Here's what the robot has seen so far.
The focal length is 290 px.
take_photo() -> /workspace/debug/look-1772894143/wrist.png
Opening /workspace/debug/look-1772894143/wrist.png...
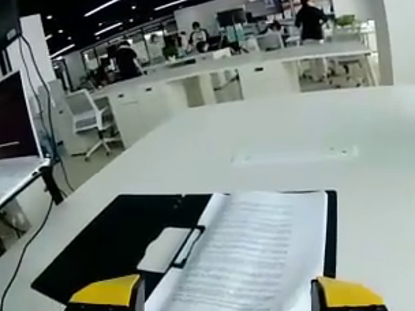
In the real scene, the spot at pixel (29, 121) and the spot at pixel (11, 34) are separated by 0.23 m, point to point.
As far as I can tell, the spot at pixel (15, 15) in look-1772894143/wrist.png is 0.42 m from the camera.
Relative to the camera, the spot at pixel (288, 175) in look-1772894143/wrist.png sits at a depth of 0.56 m.
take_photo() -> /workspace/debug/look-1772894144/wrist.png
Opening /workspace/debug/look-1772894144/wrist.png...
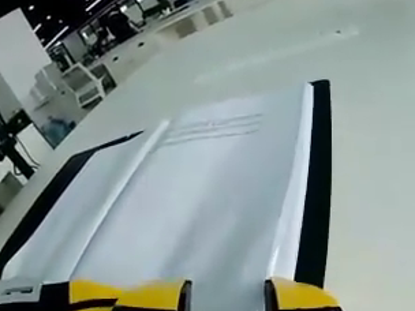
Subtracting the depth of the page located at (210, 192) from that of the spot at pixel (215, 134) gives 0.07 m.
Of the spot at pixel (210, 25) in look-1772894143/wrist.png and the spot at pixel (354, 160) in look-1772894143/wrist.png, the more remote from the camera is the spot at pixel (210, 25) in look-1772894143/wrist.png.
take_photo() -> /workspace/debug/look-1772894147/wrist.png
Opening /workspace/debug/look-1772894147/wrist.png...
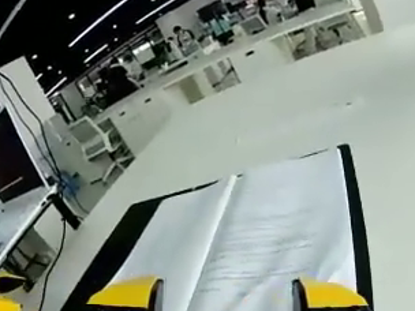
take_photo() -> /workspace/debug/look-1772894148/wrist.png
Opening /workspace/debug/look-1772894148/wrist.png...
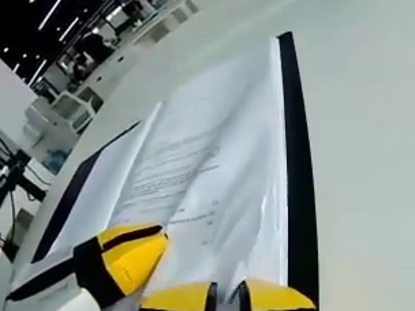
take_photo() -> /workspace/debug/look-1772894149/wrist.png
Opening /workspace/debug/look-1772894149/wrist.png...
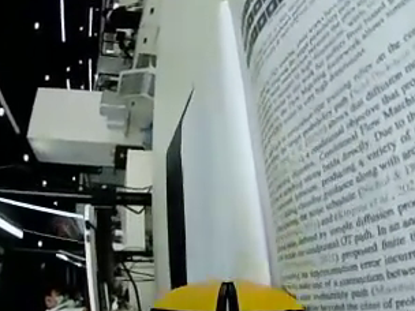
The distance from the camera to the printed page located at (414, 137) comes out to 0.05 m.
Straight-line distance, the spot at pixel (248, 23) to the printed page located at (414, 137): 0.11 m.
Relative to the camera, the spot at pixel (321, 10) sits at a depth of 0.08 m.
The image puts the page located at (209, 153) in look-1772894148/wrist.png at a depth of 0.23 m.
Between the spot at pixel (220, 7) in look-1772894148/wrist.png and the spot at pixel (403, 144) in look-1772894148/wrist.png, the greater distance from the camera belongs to the spot at pixel (220, 7) in look-1772894148/wrist.png.
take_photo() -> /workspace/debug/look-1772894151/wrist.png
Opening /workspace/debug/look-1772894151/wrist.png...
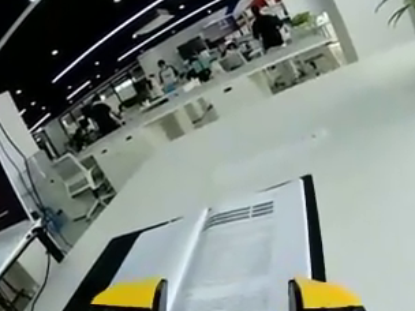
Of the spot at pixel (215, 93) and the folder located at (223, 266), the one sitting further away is the spot at pixel (215, 93).
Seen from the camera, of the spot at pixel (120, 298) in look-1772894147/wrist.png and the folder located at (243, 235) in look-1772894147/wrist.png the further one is the folder located at (243, 235) in look-1772894147/wrist.png.
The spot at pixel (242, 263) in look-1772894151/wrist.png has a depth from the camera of 0.35 m.
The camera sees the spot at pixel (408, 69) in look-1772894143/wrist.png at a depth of 2.17 m.
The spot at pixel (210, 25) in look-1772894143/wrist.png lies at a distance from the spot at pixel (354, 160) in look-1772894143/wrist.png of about 5.54 m.
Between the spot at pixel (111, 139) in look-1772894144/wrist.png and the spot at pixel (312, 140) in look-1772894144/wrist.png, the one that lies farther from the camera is the spot at pixel (111, 139) in look-1772894144/wrist.png.
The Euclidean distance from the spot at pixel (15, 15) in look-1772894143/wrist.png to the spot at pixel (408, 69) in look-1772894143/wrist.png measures 2.92 m.
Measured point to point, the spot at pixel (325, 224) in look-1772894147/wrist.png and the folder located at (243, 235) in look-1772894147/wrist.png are 0.11 m apart.
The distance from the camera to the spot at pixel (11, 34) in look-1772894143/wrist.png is 0.43 m.
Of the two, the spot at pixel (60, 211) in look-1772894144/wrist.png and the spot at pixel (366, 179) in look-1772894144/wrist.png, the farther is the spot at pixel (60, 211) in look-1772894144/wrist.png.
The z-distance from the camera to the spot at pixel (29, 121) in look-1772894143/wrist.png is 0.60 m.
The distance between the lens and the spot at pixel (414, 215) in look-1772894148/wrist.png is 0.10 m.
